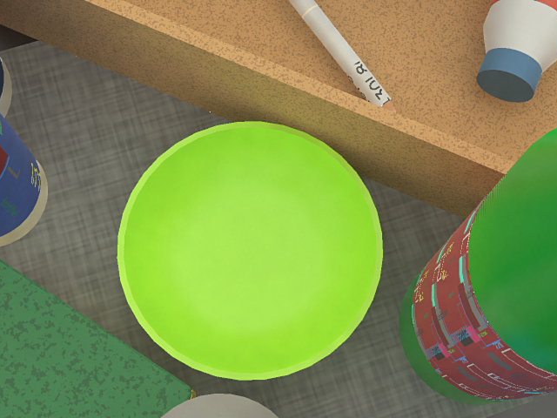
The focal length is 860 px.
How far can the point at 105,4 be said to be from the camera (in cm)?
38.7

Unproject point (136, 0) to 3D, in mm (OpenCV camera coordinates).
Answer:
(-77, -113, 468)

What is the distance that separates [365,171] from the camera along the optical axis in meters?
0.439

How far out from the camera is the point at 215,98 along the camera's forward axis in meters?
0.433

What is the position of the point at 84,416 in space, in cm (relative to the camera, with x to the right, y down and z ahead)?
(-8.5, 9.2, 38.3)

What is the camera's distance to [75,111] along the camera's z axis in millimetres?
454

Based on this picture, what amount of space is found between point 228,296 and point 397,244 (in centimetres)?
8.9

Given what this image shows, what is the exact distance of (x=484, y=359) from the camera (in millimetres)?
307

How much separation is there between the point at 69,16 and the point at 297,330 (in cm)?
18.5

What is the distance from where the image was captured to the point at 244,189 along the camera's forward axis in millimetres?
438

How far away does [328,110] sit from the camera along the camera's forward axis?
0.386 metres

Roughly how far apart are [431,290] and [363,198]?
0.080 m

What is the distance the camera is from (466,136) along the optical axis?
45.0 centimetres

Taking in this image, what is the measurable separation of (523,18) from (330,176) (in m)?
0.123

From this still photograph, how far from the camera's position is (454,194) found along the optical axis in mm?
416

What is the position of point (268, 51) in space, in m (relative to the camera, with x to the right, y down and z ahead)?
(-0.005, -0.084, 0.461)

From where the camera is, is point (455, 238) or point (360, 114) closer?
point (455, 238)

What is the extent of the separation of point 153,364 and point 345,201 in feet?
0.394

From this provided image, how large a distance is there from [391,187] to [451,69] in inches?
2.92
